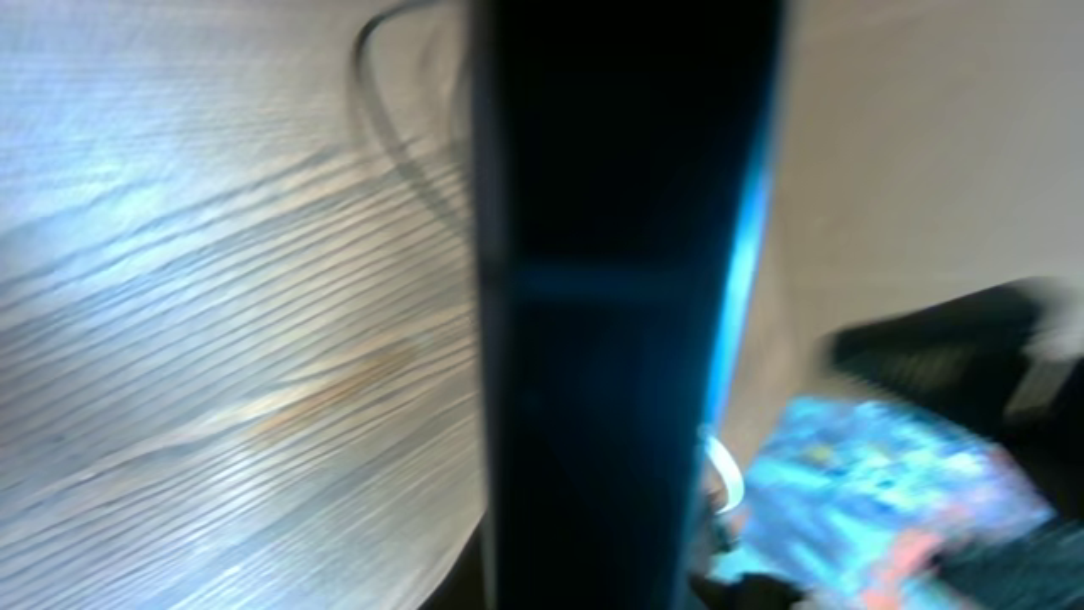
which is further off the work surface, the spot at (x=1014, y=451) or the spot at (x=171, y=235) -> It's the spot at (x=1014, y=451).
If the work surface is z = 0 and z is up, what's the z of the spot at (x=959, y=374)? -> Its height is 30.0 cm.
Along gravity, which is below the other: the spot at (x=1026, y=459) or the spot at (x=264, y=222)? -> It's the spot at (x=264, y=222).
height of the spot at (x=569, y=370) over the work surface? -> It's 28.3 cm up.
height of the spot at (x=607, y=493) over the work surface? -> Its height is 28.3 cm.
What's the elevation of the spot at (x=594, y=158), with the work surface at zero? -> It's 28.8 cm up.
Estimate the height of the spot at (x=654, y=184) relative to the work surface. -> It's 29.2 cm up.
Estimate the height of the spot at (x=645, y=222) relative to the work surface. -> It's 29.1 cm up.
